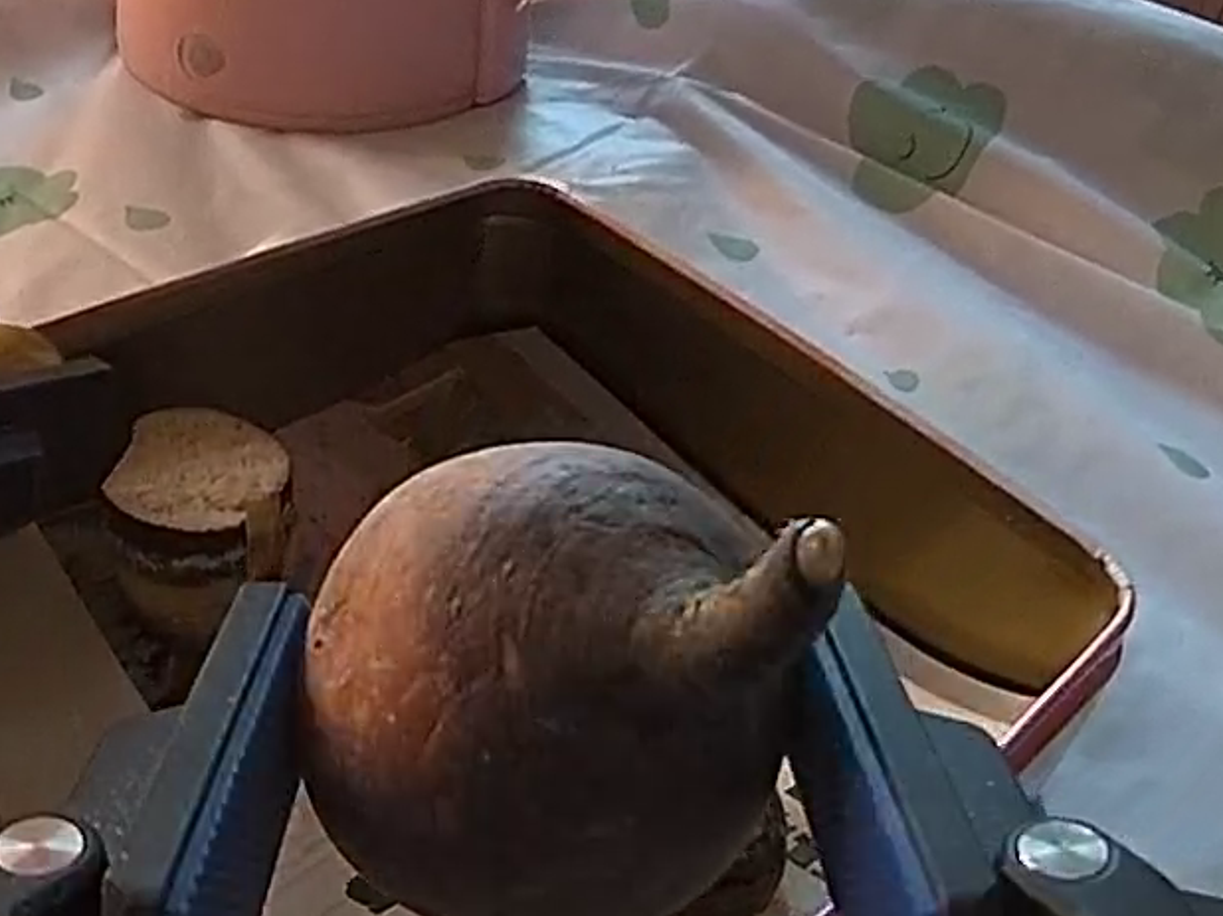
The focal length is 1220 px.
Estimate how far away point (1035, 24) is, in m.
0.35
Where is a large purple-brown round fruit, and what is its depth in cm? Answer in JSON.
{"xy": [551, 653], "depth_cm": 9.4}
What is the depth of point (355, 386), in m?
0.25
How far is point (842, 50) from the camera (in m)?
0.36
